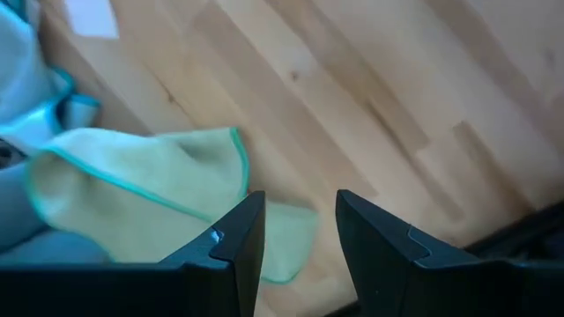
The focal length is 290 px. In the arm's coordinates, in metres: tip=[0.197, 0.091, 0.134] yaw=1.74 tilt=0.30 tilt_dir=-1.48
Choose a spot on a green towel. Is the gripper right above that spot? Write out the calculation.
Green towel: pixel (134, 190)
Going straight down, the gripper lands at: (346, 124)
Error right in the picture: about -0.160 m
Error up in the picture: about -0.050 m
Picture right, in the arm's axes = (cos(yaw), sin(yaw)) = (cos(1.74), sin(1.74)) = (-0.168, 0.986)
Picture up, in the arm's axes = (-sin(yaw), cos(yaw)) = (-0.986, -0.168)
Move = error right * picture right + error up * picture up = -0.160 * (-0.168, 0.986) + (-0.050) * (-0.986, -0.168) = (0.076, -0.149) m
Goal = tip + move = (0.197, 0.091) + (0.076, -0.149) = (0.273, -0.058) m
Length of the move = sqrt(0.076^2 + (-0.149)^2) = 0.167 m
Lined up (within 0.02 m)? 0.167 >= 0.02, so no
